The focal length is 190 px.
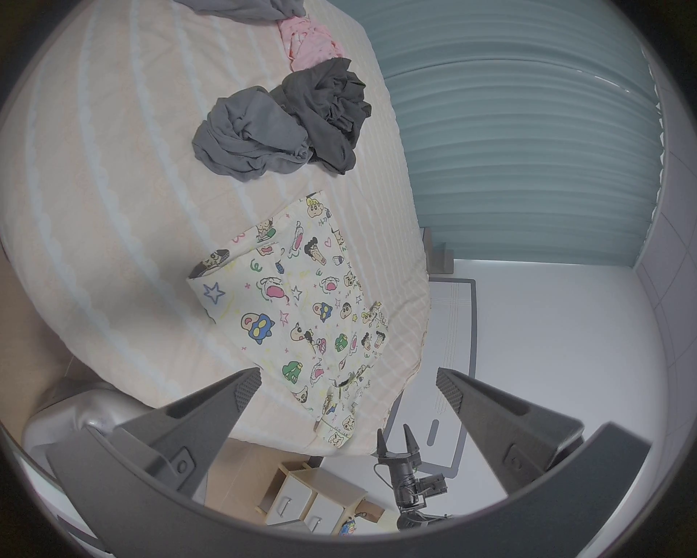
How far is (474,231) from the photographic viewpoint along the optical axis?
4.943 ft

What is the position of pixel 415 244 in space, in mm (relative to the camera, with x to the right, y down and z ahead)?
(453, -231, 1207)

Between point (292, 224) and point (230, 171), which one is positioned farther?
point (292, 224)

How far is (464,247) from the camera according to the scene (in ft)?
5.53

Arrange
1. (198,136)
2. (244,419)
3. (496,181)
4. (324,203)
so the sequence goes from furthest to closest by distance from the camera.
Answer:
(496,181) > (324,203) > (244,419) > (198,136)

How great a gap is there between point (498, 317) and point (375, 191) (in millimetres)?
1348

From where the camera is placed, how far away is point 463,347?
1.13 metres

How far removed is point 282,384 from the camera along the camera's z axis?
0.30 metres

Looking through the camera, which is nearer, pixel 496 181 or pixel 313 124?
pixel 313 124

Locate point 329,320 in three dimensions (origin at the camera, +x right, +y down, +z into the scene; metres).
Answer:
(-0.043, 0.094, 0.425)

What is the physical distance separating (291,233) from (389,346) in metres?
0.68

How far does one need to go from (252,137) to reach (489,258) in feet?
6.94

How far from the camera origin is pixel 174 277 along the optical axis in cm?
16.6

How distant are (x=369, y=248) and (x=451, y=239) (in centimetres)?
148.3

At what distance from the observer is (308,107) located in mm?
226

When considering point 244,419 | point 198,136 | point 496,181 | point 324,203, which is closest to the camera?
point 198,136

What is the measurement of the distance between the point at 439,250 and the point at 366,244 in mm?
1502

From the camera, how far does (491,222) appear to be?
135.4cm

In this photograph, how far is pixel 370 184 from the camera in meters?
0.60

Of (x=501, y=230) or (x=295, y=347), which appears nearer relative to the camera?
(x=295, y=347)

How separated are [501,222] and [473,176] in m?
0.49

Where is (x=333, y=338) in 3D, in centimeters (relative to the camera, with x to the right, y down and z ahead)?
(-3.5, 14.4, 44.1)

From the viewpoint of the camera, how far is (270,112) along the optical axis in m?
0.18
